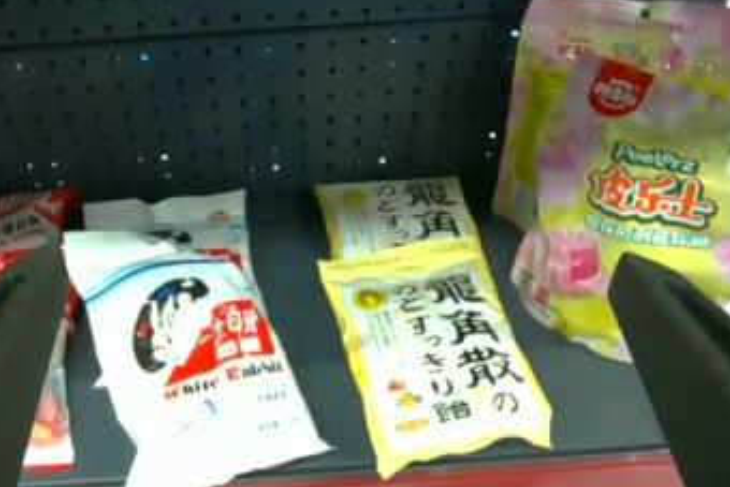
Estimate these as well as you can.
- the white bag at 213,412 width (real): 4.4 in
